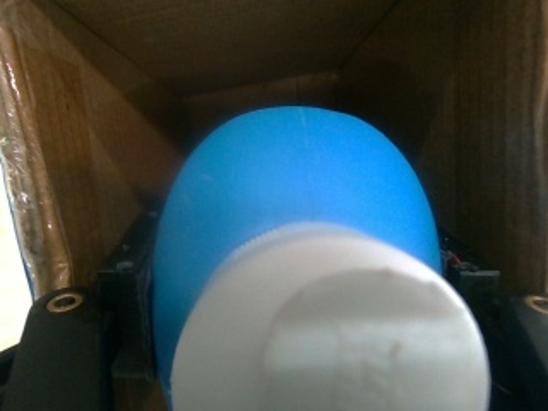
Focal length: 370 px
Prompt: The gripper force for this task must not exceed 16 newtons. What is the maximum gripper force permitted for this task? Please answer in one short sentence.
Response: The maximum permitted gripper force is 16 newtons.

Prompt: Which has more distance from the camera: the white cap at (333, 329) or the surface at (492, 60)? Return JSON.
Response: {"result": "surface at (492, 60)"}

Prompt: From this vantage point, how far off is the open cardboard box at (84, 136)? (Unit: mm) Return JSON.
Response: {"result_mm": 87}

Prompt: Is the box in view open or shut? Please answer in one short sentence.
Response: The box is open.

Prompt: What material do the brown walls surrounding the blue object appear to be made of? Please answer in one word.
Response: Cardboard

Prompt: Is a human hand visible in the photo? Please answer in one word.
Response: No

